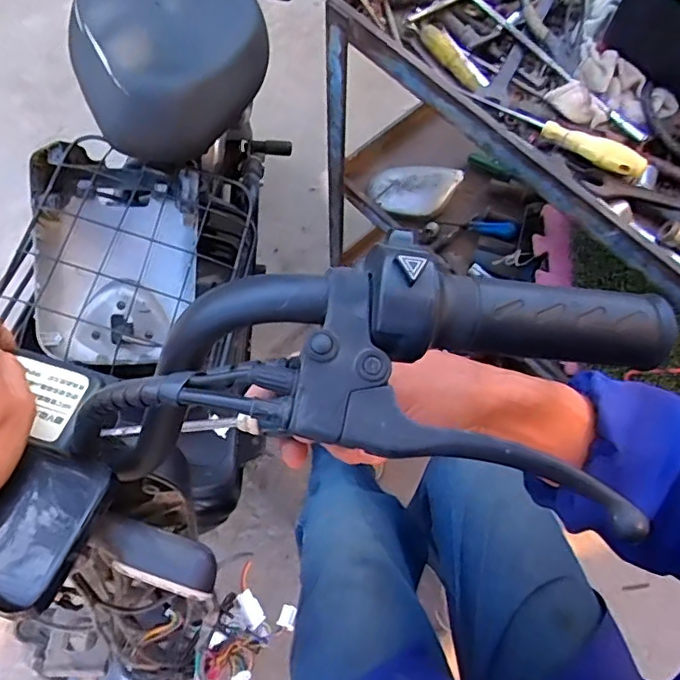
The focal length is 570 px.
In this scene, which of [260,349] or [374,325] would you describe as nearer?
[374,325]

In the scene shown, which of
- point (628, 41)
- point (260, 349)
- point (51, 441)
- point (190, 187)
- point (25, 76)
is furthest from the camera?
point (25, 76)

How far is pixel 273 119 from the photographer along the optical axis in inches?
55.14

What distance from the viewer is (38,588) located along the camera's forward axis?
0.914ft

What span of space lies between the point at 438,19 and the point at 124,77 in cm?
36.8

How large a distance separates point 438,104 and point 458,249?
0.321 m

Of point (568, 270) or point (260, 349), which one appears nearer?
point (568, 270)

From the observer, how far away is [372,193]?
91.1 cm

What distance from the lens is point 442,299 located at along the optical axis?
0.800 ft

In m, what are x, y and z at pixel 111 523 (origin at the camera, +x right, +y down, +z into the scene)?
(-0.130, 0.105, 0.324)

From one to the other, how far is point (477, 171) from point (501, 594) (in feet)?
2.110

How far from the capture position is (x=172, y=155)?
0.656m

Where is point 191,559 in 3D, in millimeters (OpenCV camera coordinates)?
(-84, 124, 320)

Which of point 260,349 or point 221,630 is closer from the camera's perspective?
point 221,630

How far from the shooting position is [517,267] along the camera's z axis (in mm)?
863

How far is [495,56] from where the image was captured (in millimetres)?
661

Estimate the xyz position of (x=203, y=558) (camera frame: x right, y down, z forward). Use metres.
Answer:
(-0.078, 0.124, 0.323)

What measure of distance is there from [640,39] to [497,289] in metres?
0.507

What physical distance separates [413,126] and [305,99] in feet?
2.296

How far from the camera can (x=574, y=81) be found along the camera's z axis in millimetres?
598

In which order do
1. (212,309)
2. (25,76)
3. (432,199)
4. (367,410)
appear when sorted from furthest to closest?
(25,76) > (432,199) > (212,309) > (367,410)

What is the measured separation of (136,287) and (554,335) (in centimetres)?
63.7

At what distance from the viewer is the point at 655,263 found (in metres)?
0.532
